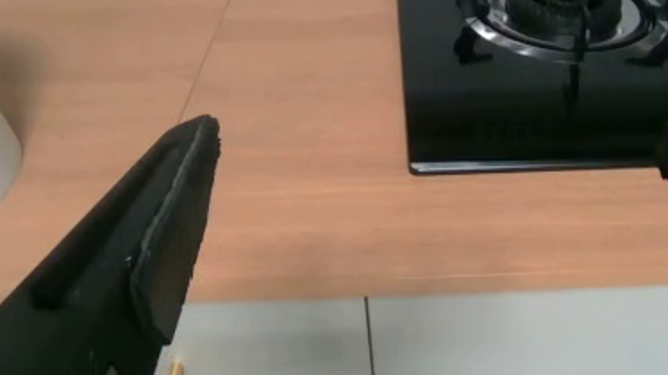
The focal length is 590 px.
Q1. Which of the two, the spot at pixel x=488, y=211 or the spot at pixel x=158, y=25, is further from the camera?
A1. The spot at pixel x=158, y=25.

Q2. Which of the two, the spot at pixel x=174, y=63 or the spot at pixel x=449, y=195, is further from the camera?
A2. The spot at pixel x=174, y=63.

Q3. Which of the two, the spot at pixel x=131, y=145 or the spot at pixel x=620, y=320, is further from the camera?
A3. The spot at pixel x=131, y=145.

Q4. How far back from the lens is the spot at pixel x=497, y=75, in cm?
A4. 48 cm.

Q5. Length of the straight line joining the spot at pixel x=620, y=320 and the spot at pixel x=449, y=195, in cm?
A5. 15 cm.

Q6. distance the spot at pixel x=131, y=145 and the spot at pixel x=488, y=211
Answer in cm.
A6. 27 cm.

